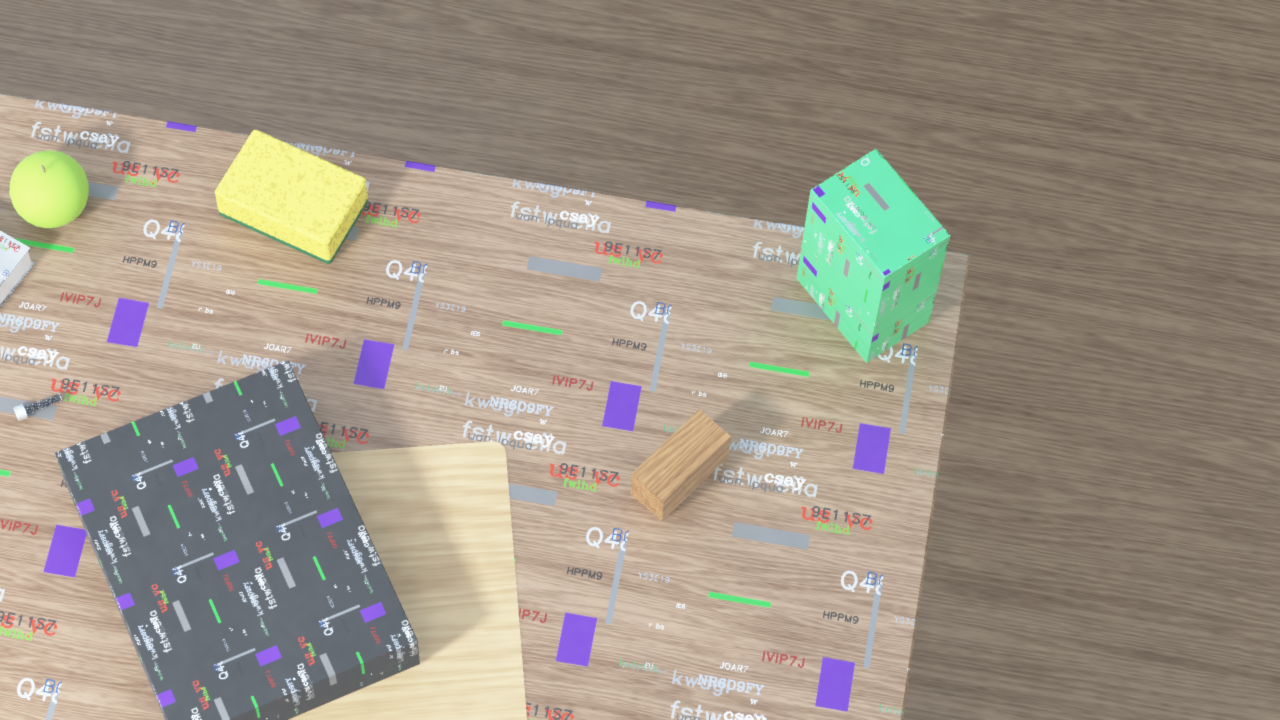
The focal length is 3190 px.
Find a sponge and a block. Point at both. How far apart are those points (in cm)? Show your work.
Sponge: pixel (292, 196), depth ≈ 263.5 cm
Block: pixel (680, 465), depth ≈ 253.8 cm
Gap across the image ≈ 38.7 cm
Depth gap = 263.5 − 253.8 = 9.7 cm
Straight-line distance = √(gap across the image² + depth gap²) = √(38.7² + 9.7²) = 39.9 cm
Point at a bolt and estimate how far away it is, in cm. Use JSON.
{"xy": [25, 410], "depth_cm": 257.6}
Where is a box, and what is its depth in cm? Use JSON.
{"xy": [871, 255], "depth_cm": 249.6}
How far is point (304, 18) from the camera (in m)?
3.676
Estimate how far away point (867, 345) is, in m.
2.602
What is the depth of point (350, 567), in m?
2.477
